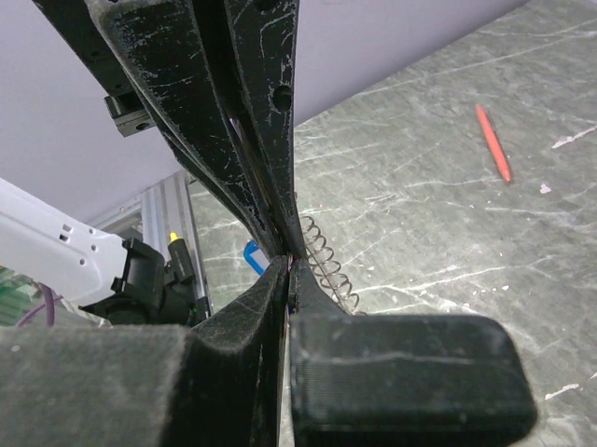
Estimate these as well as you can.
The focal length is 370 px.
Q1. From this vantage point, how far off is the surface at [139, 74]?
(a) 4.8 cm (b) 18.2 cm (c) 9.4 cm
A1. (c) 9.4 cm

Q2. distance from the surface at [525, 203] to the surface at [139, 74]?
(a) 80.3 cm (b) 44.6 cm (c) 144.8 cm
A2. (b) 44.6 cm

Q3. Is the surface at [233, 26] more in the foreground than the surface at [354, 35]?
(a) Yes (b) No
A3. (a) Yes

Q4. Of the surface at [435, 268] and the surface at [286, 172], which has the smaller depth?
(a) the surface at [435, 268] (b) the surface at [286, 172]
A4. (b) the surface at [286, 172]

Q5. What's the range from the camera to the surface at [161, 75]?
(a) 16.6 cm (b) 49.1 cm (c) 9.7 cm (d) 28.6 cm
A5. (c) 9.7 cm

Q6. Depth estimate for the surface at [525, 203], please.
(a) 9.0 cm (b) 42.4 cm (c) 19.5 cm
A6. (b) 42.4 cm

